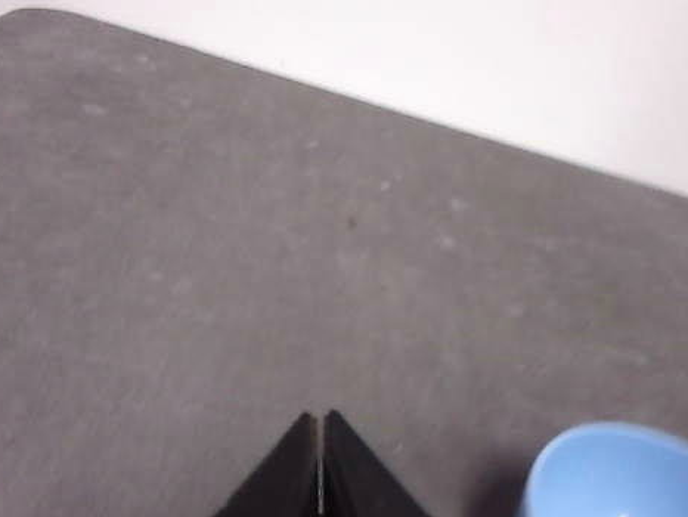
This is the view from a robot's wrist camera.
What's the distance to the point at (253, 415) from the camera position? ~306 mm
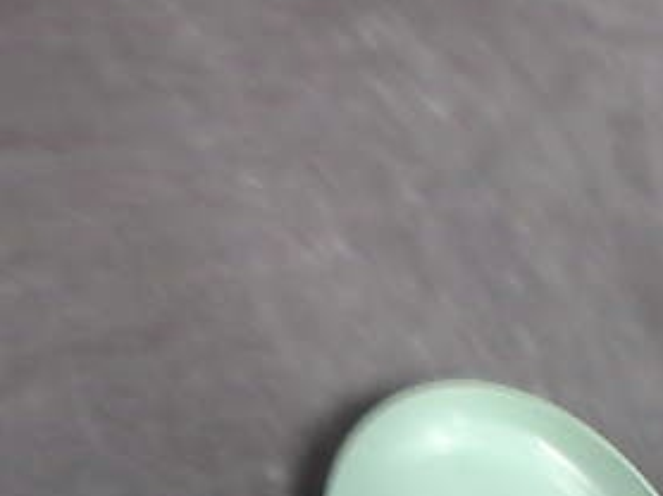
What's the distance to the point at (237, 129) from the camera position? ~610 mm
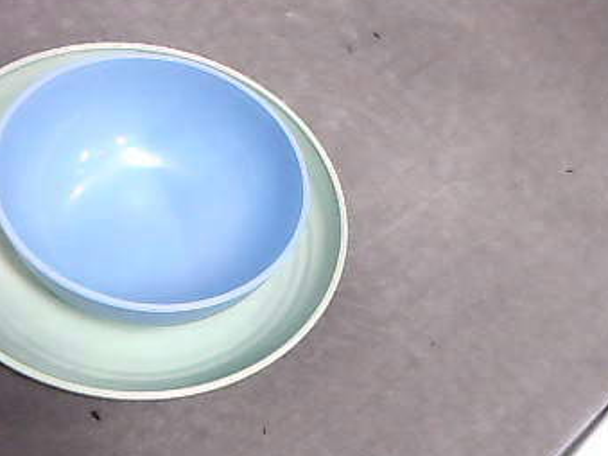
What's the distance to the bowl at (147, 180) from the camera position? ~419 mm
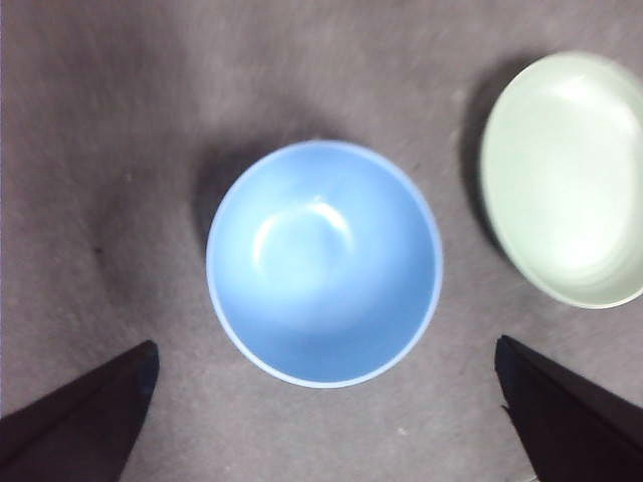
What's the distance to the plate at (568, 176) from the camera position? ~375 mm
